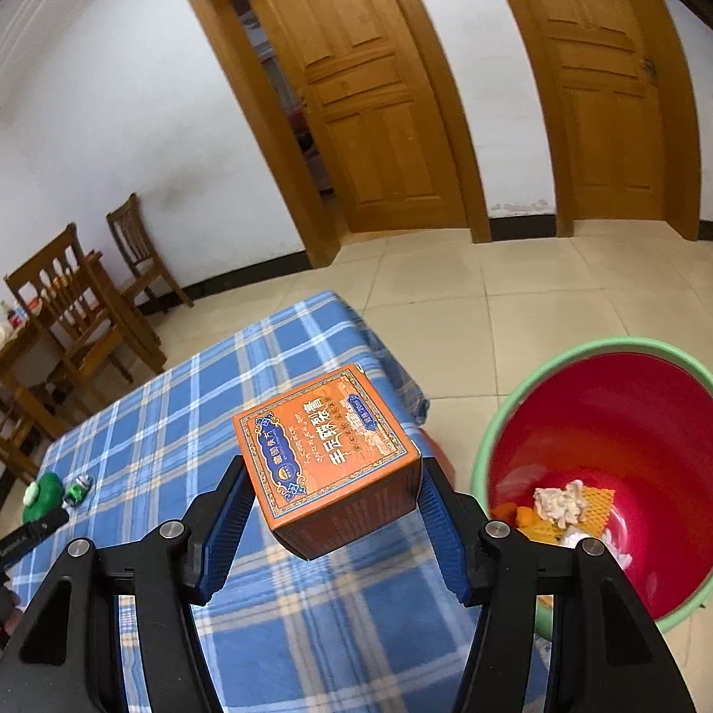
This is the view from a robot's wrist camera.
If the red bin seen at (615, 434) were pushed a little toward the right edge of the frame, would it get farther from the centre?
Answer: yes
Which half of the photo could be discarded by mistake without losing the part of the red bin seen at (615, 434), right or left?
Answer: left
